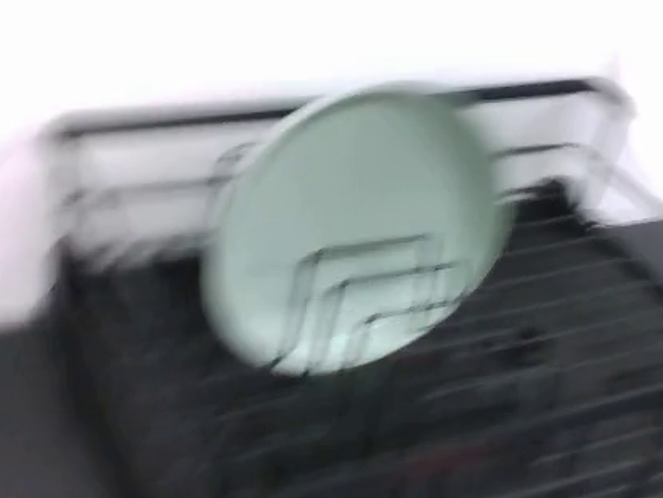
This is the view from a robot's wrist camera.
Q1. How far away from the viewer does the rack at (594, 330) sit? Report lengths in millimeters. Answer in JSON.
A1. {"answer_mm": 688}

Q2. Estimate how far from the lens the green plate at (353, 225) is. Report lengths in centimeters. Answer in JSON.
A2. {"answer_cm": 59.2}

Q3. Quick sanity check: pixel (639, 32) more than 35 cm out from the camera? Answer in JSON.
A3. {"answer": true}

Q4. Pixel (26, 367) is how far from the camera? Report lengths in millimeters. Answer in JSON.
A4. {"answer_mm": 580}

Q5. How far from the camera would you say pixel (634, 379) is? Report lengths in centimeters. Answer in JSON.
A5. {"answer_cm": 65.2}

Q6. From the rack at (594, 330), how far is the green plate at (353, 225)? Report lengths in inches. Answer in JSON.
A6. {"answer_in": 8.4}

